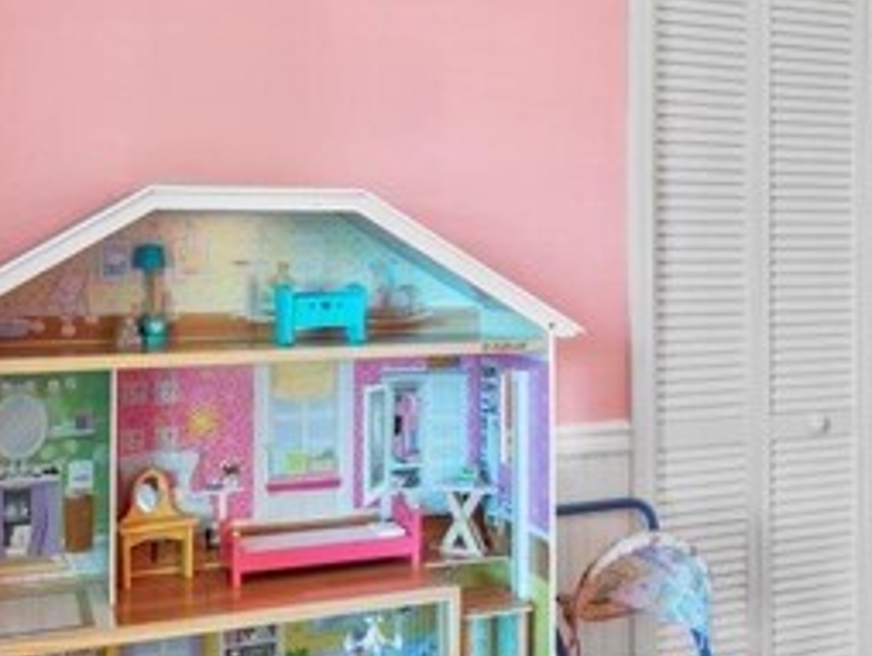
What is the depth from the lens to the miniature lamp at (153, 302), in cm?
212.0
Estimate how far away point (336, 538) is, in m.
2.11
